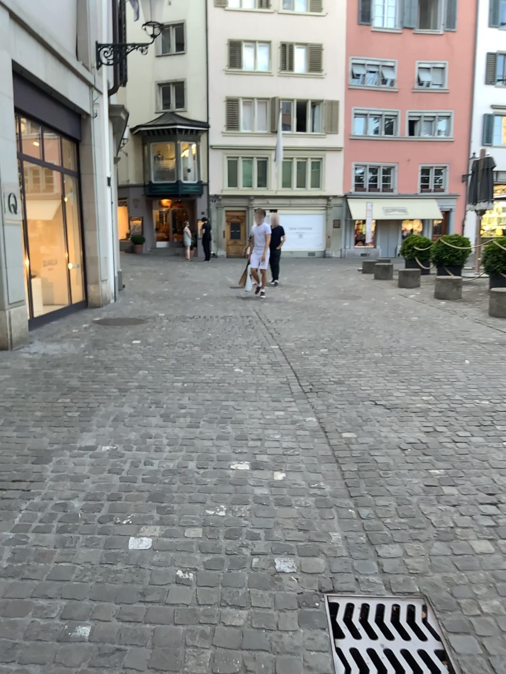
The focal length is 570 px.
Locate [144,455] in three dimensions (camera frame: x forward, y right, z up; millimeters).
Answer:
(3291, -623, -734)

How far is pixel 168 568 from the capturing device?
2.22 m

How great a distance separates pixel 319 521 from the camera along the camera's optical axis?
2.62 metres

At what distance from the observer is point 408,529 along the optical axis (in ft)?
8.36

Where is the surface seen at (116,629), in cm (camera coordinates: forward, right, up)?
(188, -45, -100)

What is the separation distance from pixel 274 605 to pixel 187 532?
23.0 inches

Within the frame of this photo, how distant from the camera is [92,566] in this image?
7.25ft

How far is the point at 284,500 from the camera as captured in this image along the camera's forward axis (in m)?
2.81

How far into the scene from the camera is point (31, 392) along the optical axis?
4422 mm

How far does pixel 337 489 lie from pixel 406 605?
0.88 metres

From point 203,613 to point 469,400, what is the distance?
3.02 m

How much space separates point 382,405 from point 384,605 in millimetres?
2273

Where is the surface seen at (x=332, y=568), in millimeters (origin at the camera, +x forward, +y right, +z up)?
(2270, 322, -962)

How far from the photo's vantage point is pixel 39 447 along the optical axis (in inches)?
133

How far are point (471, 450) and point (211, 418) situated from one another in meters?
1.71

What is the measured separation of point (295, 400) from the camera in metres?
4.39

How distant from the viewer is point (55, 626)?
188 centimetres
